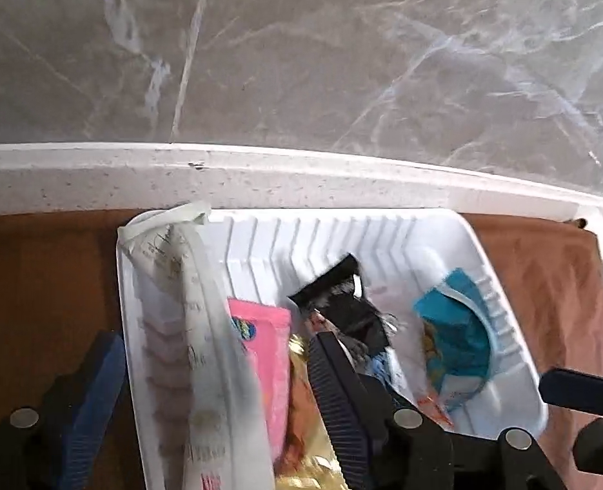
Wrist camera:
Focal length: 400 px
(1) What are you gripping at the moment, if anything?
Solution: Nothing appears to be gripped, as your fingers are spread open over the tray.
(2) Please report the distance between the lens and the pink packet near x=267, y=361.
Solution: 205mm
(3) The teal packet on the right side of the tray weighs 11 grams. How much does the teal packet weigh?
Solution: The teal packet weighs 11 grams.
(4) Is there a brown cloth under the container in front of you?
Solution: Yes, a brown cloth is spread beneath it.
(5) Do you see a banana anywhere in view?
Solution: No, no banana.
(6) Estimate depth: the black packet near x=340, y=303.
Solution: 219mm
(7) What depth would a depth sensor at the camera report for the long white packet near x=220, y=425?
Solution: 142mm
